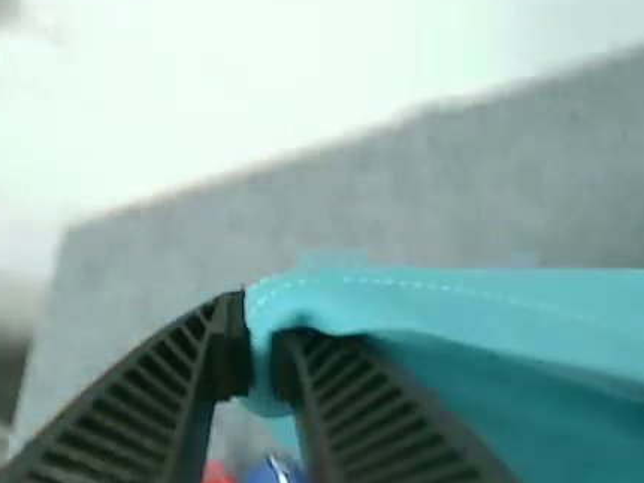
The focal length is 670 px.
The estimated depth of the spot at (326, 404) from the camera is 4 inches.
Seen from the camera, the teal shirt at (535, 332) lies at a depth of 5 inches.
Straight-line distance, the spot at (248, 165) to the spot at (362, 377): 20 inches.
The depth of the spot at (106, 440) is 4 inches.
The straight-line distance between the teal shirt at (535, 332) and the spot at (293, 214) is 17 inches.
Between the spot at (537, 216) and the spot at (293, 214), the one lying at greater depth is the spot at (293, 214).
Of the two, the spot at (362, 377) and the spot at (178, 48), the one nearest the camera is the spot at (362, 377).
